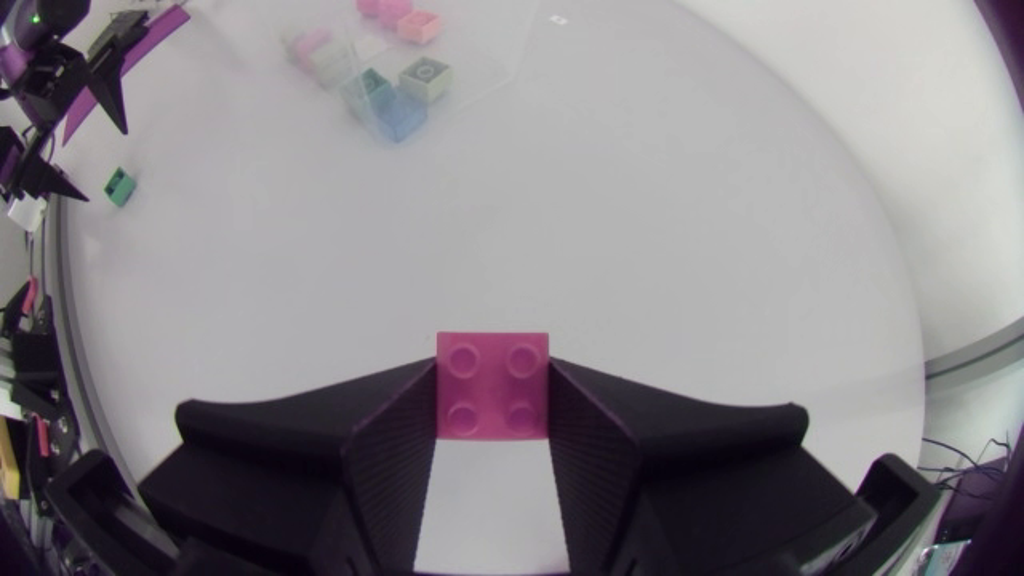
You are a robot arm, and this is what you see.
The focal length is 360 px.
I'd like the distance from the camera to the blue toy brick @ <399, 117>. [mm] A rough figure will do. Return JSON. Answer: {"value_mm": 238}
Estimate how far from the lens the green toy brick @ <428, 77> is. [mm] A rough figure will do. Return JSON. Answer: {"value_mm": 227}
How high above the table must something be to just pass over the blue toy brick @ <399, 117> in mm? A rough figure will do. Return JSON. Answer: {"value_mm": 34}
